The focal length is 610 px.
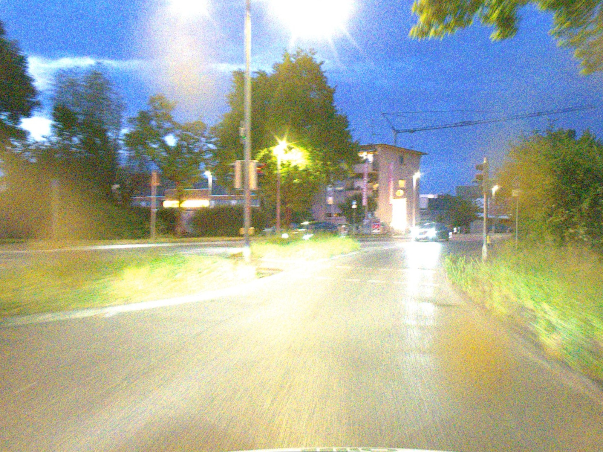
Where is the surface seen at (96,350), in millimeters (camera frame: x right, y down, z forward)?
(-2224, 1285, 6672)

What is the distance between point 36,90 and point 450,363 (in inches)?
1396

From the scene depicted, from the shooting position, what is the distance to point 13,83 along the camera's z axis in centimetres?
3338

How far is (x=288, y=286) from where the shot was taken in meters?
13.6

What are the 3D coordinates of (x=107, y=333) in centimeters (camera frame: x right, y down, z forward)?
(-240, 128, 762)

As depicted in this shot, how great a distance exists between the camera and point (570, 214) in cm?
1692

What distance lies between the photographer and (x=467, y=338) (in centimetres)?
816

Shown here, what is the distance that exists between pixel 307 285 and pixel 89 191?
25.4 metres

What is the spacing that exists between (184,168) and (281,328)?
26427mm

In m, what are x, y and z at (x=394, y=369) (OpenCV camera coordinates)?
(0.96, 1.42, 6.31)

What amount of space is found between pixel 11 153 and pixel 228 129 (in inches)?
505

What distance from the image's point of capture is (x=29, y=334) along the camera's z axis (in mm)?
7519

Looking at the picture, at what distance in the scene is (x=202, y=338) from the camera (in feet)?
24.9

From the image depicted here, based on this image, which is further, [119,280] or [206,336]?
[119,280]

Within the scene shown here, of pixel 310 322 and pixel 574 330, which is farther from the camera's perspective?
pixel 310 322

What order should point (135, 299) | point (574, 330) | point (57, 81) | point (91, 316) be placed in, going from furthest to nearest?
1. point (57, 81)
2. point (135, 299)
3. point (91, 316)
4. point (574, 330)

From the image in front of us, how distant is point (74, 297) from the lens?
30.7 feet

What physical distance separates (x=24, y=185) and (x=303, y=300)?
27713 millimetres

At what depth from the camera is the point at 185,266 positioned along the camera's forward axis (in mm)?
13072

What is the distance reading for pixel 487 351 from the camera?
7.24 m

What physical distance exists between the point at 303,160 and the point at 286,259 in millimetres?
20135

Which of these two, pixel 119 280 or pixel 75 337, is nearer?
pixel 75 337

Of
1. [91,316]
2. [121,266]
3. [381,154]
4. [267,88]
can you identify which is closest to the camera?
[91,316]
